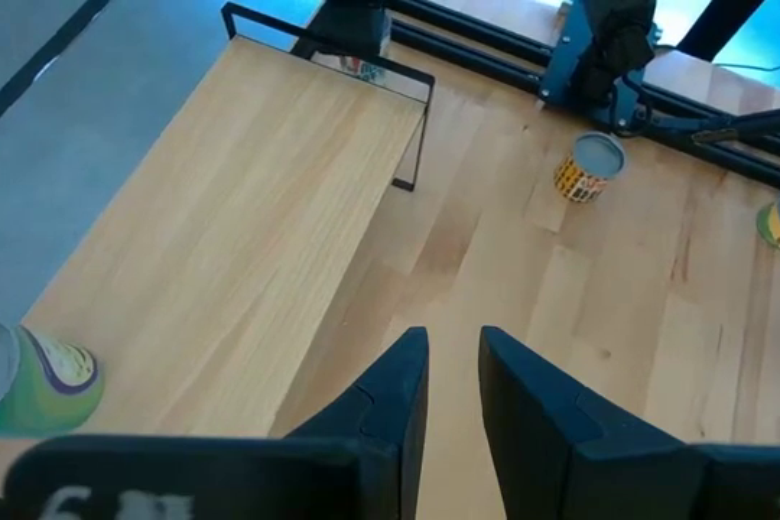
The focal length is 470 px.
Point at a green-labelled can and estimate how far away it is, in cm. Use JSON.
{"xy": [22, 383], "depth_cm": 24.4}
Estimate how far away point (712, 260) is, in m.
0.566
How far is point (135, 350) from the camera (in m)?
0.325
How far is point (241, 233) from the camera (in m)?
0.366
